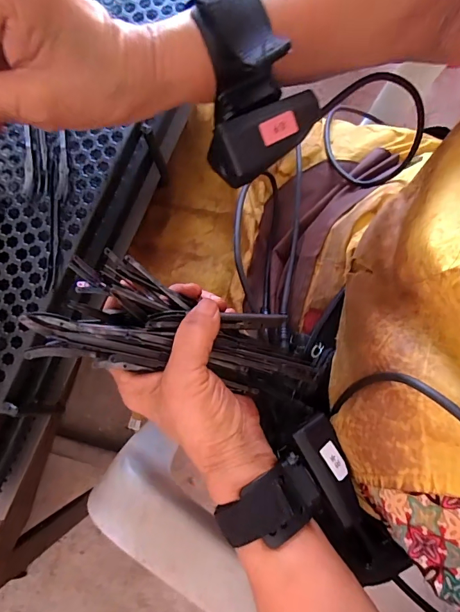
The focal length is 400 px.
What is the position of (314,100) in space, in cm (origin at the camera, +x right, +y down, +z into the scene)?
(5.1, -12.2, 24.8)

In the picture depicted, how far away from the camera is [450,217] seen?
20.6 cm

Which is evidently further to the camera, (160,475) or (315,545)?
(160,475)

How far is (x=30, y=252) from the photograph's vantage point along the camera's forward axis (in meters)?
0.274

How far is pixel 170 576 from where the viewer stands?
240 millimetres

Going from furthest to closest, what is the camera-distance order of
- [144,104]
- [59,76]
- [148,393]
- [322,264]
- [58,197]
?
[322,264] > [58,197] > [148,393] > [144,104] > [59,76]

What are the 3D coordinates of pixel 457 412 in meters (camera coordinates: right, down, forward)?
(0.106, 0.051, 0.181)

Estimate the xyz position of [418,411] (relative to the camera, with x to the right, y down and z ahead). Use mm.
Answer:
(100, 57, 205)

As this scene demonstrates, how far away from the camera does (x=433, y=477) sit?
20.0 cm

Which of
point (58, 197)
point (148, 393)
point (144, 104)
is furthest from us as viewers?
point (58, 197)

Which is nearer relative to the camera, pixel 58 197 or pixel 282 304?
pixel 58 197

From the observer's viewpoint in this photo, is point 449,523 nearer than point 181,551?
Yes

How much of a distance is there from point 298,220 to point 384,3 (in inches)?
6.96

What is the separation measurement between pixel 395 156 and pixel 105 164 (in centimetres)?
25.8

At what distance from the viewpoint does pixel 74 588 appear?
79.6cm

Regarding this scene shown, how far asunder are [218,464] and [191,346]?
0.232ft

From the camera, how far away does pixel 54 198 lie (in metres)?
0.279

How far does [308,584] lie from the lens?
0.202 m

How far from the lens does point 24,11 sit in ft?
0.536

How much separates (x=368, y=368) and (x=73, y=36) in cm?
22.1

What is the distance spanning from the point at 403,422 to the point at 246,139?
0.178 m

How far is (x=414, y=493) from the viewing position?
20.9 cm

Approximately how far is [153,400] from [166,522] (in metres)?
0.082
